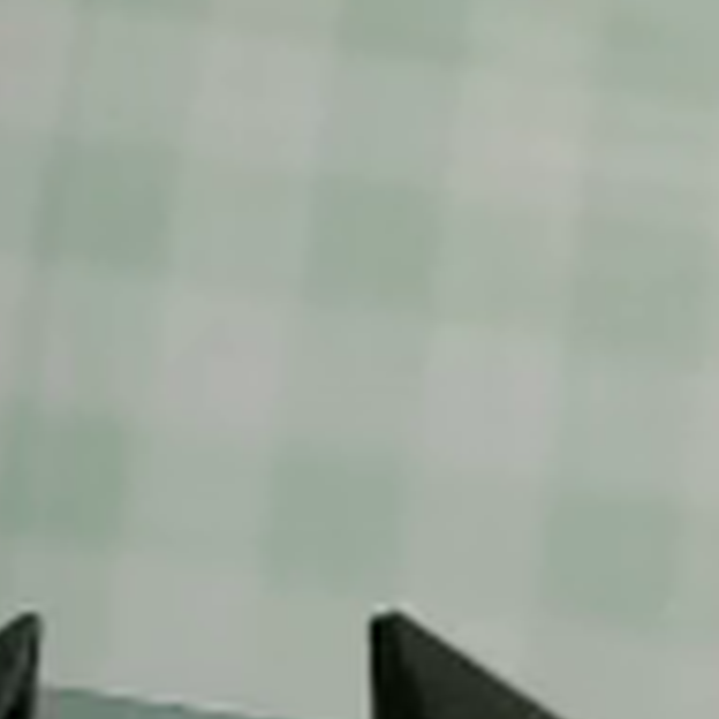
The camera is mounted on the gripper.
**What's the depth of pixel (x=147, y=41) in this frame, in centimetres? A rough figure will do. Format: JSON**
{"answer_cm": 51}

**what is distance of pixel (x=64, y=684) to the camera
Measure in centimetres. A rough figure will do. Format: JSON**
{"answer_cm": 49}

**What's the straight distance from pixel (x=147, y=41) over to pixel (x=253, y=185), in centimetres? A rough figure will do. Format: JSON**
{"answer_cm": 5}

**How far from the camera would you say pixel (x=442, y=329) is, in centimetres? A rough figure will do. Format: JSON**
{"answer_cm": 52}

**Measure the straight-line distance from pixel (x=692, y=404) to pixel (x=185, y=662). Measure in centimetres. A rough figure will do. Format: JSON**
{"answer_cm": 17}

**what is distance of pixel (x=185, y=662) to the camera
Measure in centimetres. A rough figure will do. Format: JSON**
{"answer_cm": 50}

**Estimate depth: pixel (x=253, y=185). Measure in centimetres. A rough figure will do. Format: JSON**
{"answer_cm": 51}

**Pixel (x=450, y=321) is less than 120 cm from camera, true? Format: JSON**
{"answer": true}

